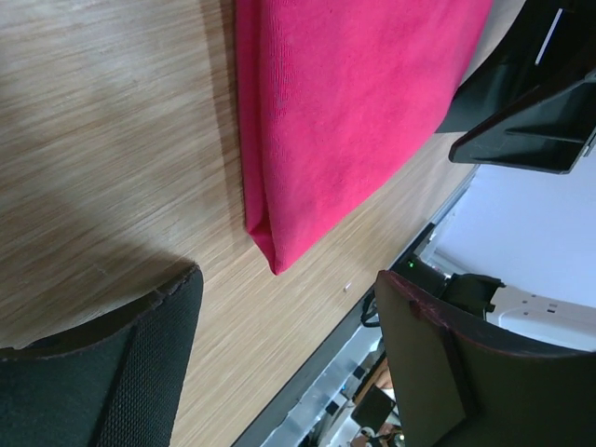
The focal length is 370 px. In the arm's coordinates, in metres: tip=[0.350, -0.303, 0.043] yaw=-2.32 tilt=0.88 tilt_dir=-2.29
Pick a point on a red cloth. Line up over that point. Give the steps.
Red cloth: at (348, 83)
Where the gripper would land: (257, 247)
Gap right in the picture ~ 0.046 m
Gap up in the picture ~ 0.058 m
Picture right, in the arm's axes = (cos(yaw), sin(yaw)) = (cos(-2.32), sin(-2.32)) = (-0.681, -0.732)
Picture up, in the arm's axes = (-sin(yaw), cos(yaw)) = (0.732, -0.681)
Move = gap right * picture right + gap up * picture up = 0.046 * (-0.681, -0.732) + 0.058 * (0.732, -0.681) = (0.011, -0.073) m
New position = tip + move = (0.350, -0.303) + (0.011, -0.073) = (0.361, -0.376) m
Length of the move = sqrt(0.011**2 + (-0.073)**2) = 0.074 m
Lined up before the move (within 0.02 m)? 0.074 >= 0.02, so no
